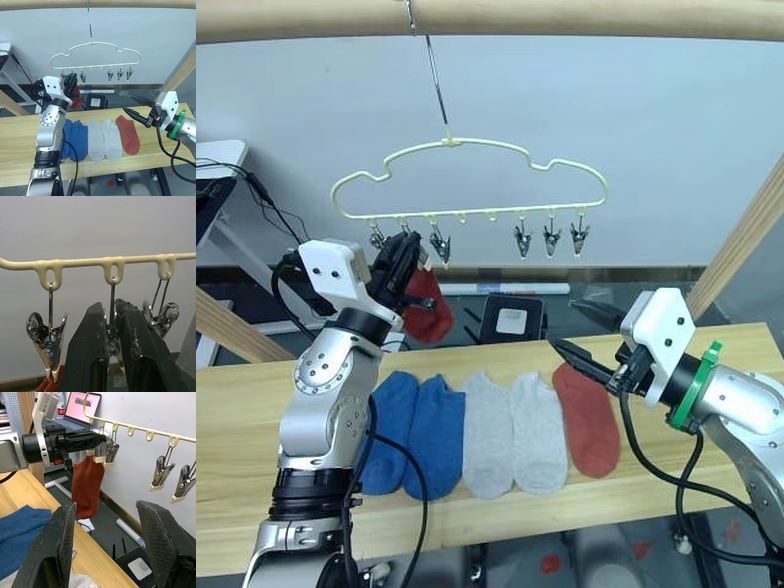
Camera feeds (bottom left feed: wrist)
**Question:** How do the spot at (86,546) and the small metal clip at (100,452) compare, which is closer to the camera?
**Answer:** Going with the small metal clip at (100,452).

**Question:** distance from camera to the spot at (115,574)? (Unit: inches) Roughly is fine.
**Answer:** 12 inches or so.

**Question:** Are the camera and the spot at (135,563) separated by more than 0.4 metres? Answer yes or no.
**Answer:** yes

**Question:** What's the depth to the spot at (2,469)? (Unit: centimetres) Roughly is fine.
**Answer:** It's 24 centimetres away.

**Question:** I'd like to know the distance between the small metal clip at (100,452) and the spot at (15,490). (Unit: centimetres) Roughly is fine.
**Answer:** It comes to 34 centimetres.

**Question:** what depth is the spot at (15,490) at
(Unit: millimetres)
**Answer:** Approximately 496 millimetres.

